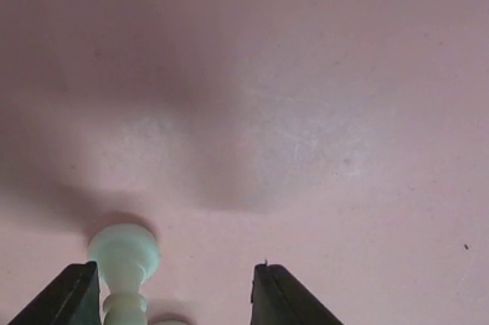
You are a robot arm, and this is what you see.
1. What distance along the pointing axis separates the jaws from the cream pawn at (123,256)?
0.9 centimeters more.
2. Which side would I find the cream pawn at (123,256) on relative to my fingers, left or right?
I'm going with left.
